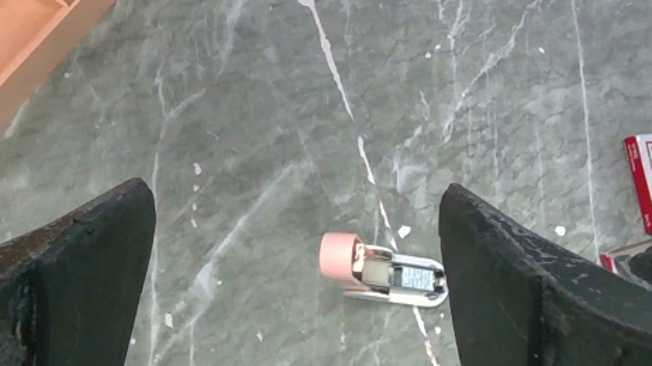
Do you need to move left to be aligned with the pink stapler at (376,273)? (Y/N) N
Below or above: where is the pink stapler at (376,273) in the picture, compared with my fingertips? below
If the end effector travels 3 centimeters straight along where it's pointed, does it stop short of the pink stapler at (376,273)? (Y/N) Y
